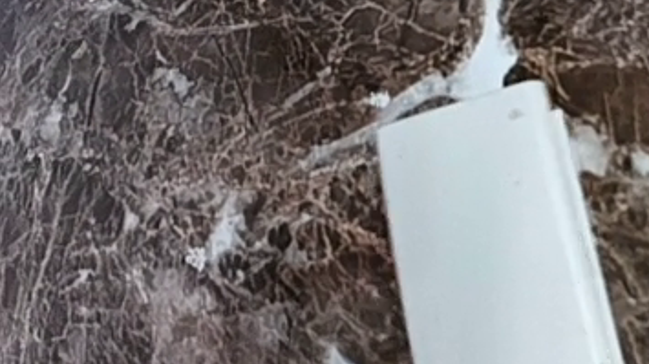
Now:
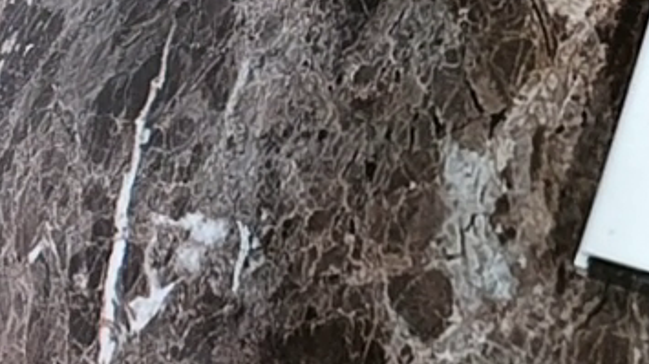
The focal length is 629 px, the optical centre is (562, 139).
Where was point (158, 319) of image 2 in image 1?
out of view
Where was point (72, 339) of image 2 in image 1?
out of view
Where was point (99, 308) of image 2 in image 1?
out of view
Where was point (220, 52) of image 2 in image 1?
out of view
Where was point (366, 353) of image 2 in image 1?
out of view
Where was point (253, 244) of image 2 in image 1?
out of view
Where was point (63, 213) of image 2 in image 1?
out of view
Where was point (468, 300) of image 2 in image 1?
out of view
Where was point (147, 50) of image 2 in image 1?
out of view
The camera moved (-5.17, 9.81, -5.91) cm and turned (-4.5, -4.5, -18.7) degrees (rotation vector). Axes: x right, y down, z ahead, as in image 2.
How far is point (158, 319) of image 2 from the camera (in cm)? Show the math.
Same point in image 1: out of view, so can't triangulate
Depth ≈ 14.2 cm
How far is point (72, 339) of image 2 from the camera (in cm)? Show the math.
Same point in image 1: out of view, so can't triangulate
Depth ≈ 14.1 cm
